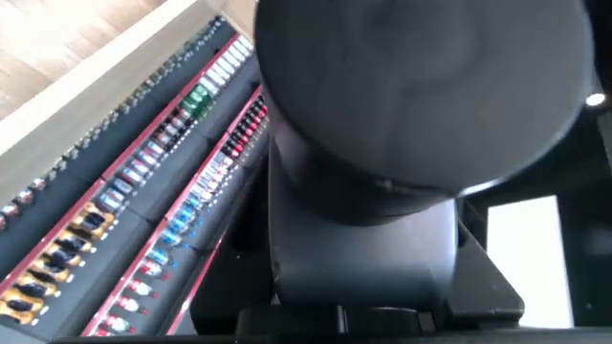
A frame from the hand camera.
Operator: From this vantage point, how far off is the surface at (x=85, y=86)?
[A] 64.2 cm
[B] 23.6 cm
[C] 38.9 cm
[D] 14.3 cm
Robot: C
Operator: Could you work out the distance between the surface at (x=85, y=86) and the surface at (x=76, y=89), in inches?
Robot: 0.4 in
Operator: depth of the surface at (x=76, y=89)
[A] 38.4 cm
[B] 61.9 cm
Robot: A
